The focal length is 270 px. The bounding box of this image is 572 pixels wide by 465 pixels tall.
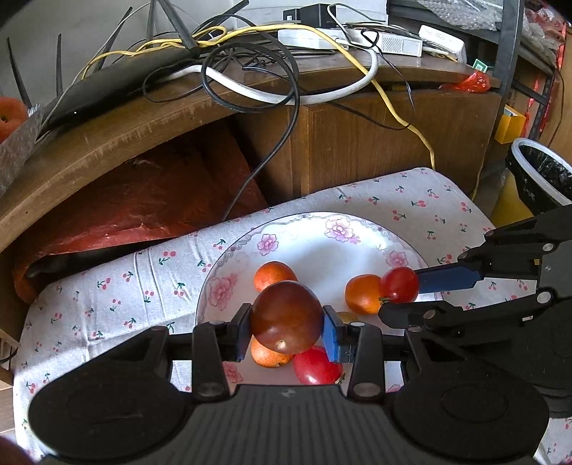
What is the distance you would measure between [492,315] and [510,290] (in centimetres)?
18.4

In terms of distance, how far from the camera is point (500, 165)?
23.23 inches

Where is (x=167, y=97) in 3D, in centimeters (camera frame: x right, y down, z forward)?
(-9.9, -12.5, 18.0)

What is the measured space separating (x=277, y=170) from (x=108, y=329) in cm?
27.4

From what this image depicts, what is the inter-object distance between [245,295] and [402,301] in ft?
0.402

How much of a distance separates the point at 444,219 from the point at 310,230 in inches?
6.34

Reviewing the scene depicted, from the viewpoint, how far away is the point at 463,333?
0.317 feet

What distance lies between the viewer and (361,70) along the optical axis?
0.208 meters

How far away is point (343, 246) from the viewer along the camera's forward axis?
0.776 ft

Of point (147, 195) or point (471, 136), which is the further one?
point (471, 136)

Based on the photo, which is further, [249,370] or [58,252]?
[58,252]

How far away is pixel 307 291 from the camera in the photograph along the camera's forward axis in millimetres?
146

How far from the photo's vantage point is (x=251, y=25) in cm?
21.8

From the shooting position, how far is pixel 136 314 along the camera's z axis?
21.2 centimetres

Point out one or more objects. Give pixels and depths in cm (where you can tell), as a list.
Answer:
- dark plum [286, 317]: 13.3 cm
- small orange [266, 356]
- bin [543, 175]

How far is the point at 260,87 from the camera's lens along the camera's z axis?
178 millimetres

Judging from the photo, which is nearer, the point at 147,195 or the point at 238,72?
the point at 238,72

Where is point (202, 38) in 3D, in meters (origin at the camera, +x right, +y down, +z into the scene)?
(-0.113, -0.281, 0.261)
